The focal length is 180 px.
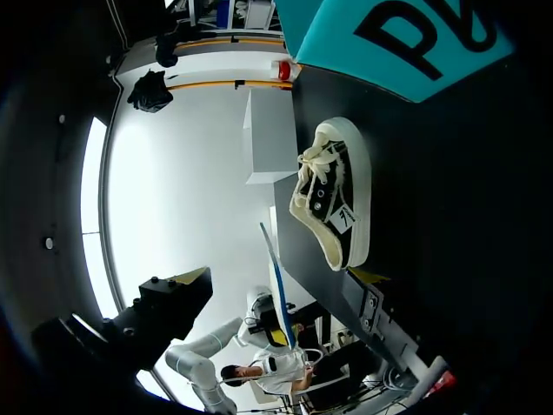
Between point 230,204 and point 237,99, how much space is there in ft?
3.678

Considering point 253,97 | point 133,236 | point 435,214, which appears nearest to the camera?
point 435,214

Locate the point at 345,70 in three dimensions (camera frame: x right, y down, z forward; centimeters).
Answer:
(5.5, -11.1, 11.0)

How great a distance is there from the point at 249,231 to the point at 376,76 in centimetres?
162.2

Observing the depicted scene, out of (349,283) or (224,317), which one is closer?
(349,283)

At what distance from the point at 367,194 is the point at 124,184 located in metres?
2.052

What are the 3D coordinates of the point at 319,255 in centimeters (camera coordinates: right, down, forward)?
(11.1, 12.4, 45.4)

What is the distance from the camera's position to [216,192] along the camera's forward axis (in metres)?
1.611

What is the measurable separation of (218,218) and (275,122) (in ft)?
4.111

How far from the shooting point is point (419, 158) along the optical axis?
0.158 meters

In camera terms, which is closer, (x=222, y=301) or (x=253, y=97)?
(x=253, y=97)

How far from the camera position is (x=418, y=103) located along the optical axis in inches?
5.39

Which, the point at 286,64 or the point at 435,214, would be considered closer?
the point at 435,214

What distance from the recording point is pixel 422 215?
0.163 meters

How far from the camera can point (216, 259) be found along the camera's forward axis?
158.5cm

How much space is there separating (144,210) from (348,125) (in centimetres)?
182.9

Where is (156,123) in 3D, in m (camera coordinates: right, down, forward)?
(-1.274, -0.884, 1.473)

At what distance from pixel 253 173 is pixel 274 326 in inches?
16.25

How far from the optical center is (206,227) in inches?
62.12

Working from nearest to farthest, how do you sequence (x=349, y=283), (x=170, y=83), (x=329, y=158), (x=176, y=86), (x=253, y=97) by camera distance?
(x=349, y=283), (x=329, y=158), (x=253, y=97), (x=176, y=86), (x=170, y=83)

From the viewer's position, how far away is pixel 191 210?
5.090ft

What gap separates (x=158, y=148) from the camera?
58.44 inches

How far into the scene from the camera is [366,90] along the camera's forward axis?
0.218 metres
